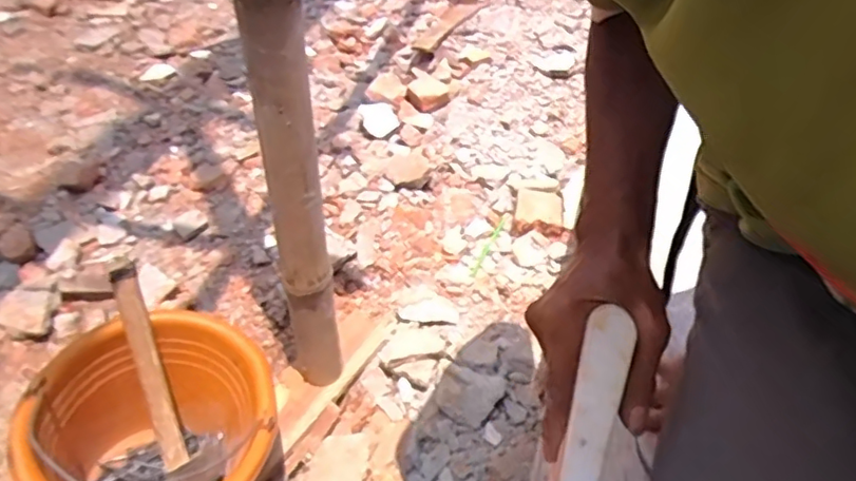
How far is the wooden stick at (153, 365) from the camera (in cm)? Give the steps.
Edges: (118, 261), (177, 467)
True size ≈ 24.9 cm
Apparent size = √((177 - 118)² + (467 - 261)²) = 214 px
Focal length ≈ 600 px
Depth = focal length · true size / apparent size = 600 · 24.9 / 214 = 69.8 cm
